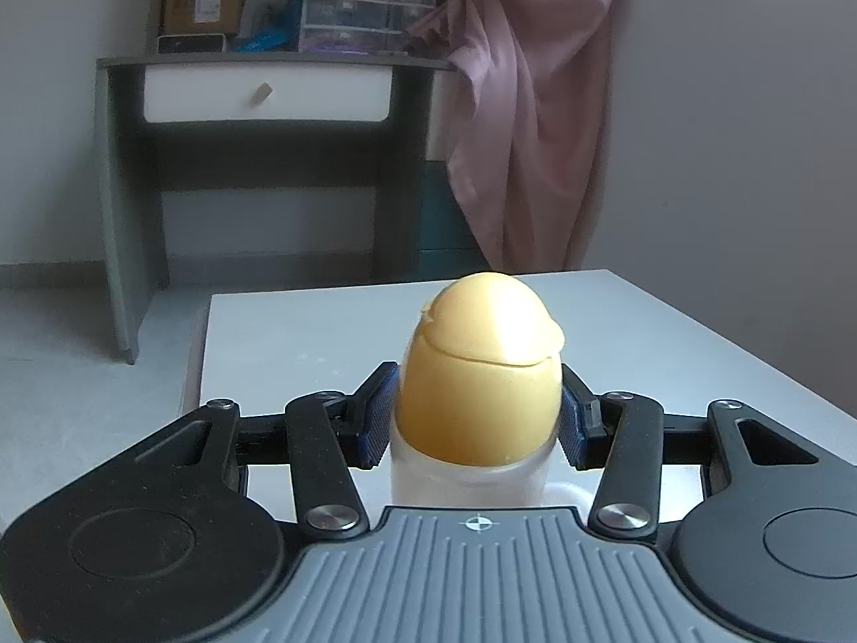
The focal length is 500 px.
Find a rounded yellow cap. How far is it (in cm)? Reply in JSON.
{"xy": [480, 380], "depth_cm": 10.7}
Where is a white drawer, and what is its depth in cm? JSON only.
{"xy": [177, 92], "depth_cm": 92.4}
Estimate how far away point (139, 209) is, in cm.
117.8
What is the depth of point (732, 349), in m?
0.429
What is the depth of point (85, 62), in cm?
112.5
